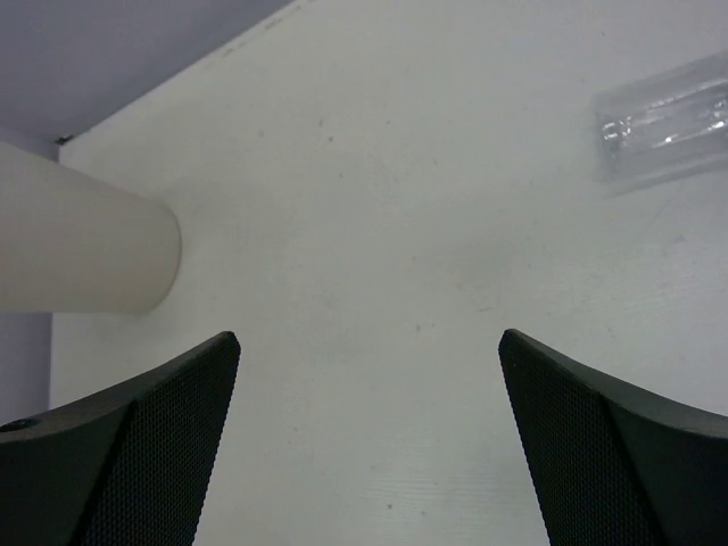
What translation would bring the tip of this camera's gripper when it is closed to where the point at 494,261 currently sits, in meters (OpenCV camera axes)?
(0.105, -0.034, 0.234)

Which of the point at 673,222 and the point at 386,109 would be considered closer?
the point at 673,222

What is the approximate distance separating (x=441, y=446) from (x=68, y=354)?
24.08 inches

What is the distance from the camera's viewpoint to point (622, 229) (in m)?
0.338

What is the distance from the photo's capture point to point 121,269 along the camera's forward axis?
1.658 feet

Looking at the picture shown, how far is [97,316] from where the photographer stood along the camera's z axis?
661 mm

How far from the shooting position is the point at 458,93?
0.422 metres

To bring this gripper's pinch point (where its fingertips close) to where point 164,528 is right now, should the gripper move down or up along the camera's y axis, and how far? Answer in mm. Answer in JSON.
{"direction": "down", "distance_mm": 37}

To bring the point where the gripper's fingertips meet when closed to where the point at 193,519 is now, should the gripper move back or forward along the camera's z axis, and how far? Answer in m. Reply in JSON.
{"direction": "back", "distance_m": 0.036}

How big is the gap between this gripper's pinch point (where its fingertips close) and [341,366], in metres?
0.302

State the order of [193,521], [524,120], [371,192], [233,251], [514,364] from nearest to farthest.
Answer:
[193,521]
[514,364]
[524,120]
[371,192]
[233,251]

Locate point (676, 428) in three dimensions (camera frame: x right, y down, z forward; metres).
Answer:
(0.044, 0.022, 0.065)

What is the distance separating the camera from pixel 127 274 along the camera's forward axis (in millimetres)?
516

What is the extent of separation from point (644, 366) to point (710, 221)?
11.3 centimetres

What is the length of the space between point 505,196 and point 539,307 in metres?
0.100

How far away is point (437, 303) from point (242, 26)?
1.600 feet

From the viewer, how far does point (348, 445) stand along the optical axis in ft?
1.399

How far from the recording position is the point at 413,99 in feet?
1.462

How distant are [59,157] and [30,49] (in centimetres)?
21.2

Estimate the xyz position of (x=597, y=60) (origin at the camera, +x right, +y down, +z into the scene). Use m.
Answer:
(0.185, -0.181, 0.364)

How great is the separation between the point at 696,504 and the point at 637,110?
365mm

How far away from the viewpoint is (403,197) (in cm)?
43.5

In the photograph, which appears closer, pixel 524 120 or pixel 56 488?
pixel 56 488

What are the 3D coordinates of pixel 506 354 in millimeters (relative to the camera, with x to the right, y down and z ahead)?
(43, 24, 143)

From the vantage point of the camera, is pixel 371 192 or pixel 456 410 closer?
pixel 456 410

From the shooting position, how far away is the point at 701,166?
319mm

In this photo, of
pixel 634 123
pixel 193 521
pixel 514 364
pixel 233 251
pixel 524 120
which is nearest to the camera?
pixel 193 521
